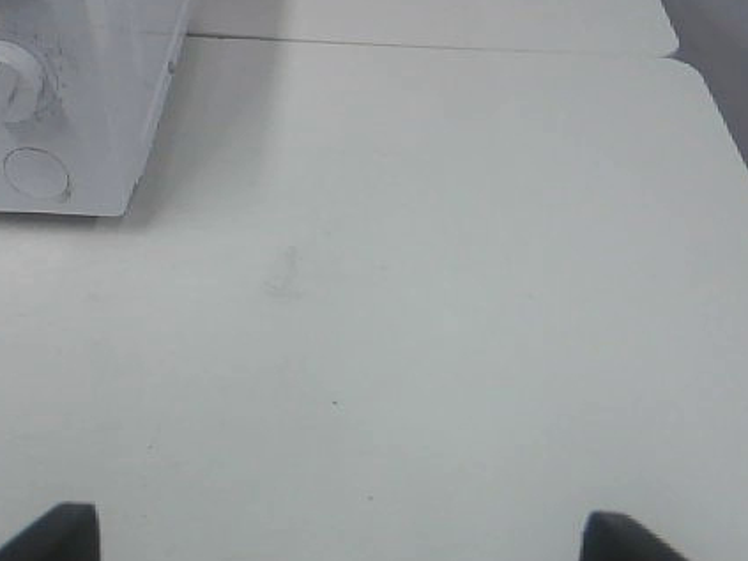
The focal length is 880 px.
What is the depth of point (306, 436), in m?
0.43
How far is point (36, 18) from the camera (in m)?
0.42
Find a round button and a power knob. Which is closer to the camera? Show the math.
Round button: pixel (36, 174), depth ≈ 49.2 cm
Power knob: pixel (4, 76), depth ≈ 43.1 cm
Depths: 43.1 < 49.2
Closer: power knob
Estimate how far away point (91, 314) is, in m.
0.48
